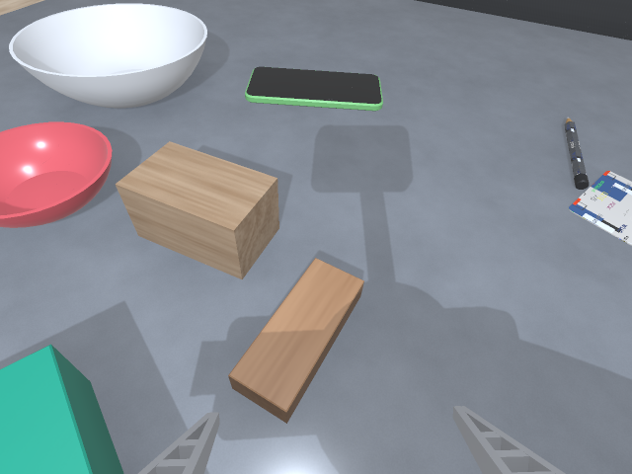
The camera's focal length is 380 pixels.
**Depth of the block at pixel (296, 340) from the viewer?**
21.1 cm

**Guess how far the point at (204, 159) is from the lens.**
26.6 cm

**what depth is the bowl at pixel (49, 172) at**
31.8 cm

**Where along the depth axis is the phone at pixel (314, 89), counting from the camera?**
42.5 cm

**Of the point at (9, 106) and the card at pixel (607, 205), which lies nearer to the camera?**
the card at pixel (607, 205)

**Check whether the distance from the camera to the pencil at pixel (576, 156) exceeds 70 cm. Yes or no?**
no

